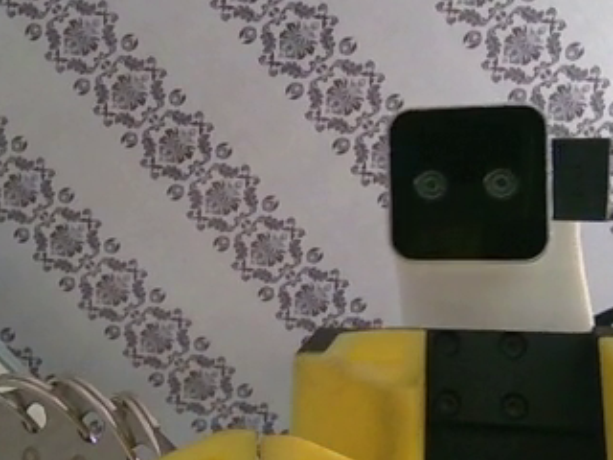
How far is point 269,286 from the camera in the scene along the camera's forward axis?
0.669 meters

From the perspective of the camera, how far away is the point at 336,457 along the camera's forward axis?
8.5 centimetres

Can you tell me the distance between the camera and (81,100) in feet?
2.045

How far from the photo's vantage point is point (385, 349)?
0.160m

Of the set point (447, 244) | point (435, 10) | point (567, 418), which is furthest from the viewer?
point (435, 10)

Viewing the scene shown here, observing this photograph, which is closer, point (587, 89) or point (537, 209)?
point (537, 209)

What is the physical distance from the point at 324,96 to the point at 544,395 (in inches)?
18.19

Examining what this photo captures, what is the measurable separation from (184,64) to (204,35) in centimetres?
2.8

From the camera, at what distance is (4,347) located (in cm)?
67.6

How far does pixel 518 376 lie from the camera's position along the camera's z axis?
0.620 feet

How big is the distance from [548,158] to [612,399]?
70mm

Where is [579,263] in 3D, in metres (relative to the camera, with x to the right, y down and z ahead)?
(0.074, 0.009, 0.211)

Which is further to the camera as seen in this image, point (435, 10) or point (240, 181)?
point (240, 181)

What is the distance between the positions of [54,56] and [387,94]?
0.280 metres

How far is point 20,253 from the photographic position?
66.1 centimetres

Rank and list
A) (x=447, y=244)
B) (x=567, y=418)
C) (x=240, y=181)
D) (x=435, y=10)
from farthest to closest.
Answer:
1. (x=240, y=181)
2. (x=435, y=10)
3. (x=447, y=244)
4. (x=567, y=418)

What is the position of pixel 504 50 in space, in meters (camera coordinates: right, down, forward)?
(0.158, -0.144, 0.611)

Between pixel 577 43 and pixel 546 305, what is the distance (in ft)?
1.513

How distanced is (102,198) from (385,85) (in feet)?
0.855

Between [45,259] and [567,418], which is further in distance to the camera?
[45,259]

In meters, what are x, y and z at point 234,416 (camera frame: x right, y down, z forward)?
(-0.067, 0.172, 0.703)

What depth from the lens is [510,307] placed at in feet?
0.675

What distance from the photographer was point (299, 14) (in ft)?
1.979
